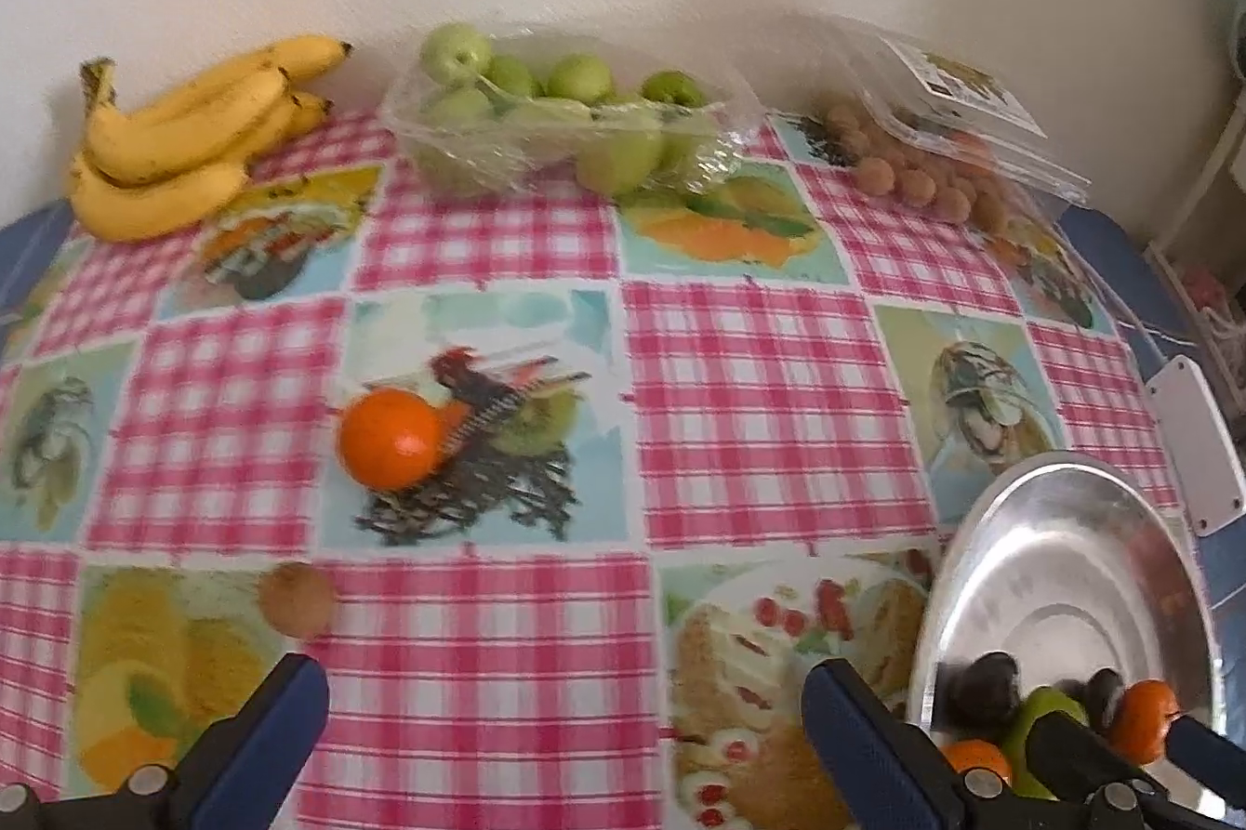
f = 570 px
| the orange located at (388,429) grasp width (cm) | 3.6 |
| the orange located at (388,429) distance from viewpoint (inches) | 7.2 |
